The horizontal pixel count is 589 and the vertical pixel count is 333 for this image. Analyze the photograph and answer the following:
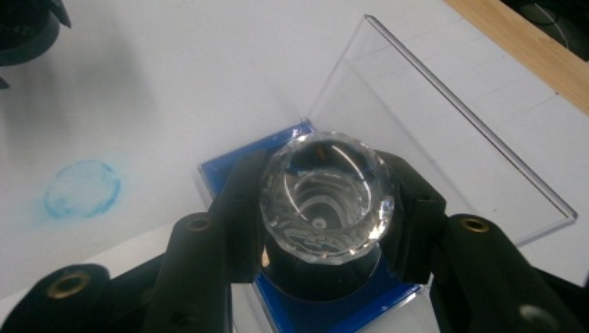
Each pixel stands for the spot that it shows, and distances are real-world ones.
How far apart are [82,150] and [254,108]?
13.2 cm

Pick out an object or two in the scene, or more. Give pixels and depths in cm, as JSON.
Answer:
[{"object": "blue foam", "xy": [327, 312], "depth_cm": 16.4}]

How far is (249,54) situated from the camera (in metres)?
0.278

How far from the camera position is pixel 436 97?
0.873 ft

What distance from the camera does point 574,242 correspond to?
0.207m

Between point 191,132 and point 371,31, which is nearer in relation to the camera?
point 191,132

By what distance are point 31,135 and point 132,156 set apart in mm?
81

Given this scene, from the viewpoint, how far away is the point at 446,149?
0.785 feet

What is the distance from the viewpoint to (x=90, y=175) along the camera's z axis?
0.695 feet

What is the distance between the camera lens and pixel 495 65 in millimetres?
290

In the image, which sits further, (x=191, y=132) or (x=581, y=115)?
(x=581, y=115)

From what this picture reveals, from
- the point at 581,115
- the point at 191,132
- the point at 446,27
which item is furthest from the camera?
the point at 446,27

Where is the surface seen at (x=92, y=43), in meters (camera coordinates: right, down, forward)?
(-0.185, -0.113, 0.275)

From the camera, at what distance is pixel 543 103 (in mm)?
270

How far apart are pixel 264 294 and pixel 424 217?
0.119 metres

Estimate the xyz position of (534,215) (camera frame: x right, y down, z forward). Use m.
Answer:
(0.172, 0.035, 0.214)

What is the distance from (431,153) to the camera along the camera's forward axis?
0.776 ft

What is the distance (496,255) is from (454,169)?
19.0 centimetres
